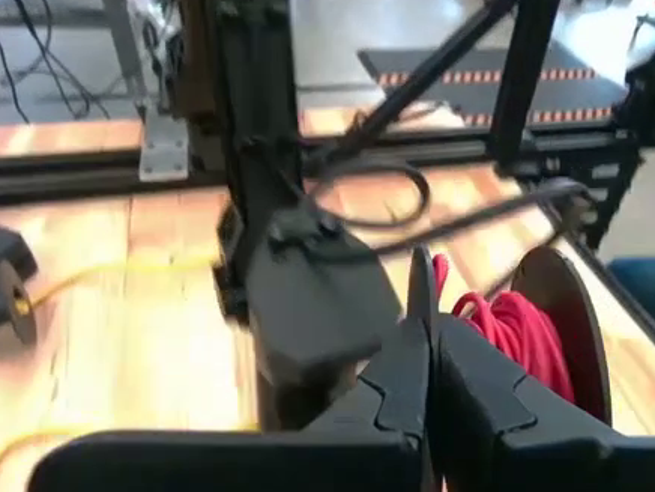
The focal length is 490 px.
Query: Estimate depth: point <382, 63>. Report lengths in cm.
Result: 265.5 cm
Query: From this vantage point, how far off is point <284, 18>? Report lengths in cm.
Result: 24.0 cm
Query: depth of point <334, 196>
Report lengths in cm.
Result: 56.6 cm
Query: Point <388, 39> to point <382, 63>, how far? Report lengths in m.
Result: 0.429 m
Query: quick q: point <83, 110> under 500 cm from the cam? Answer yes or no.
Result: yes
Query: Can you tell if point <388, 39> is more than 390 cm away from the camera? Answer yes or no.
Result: no
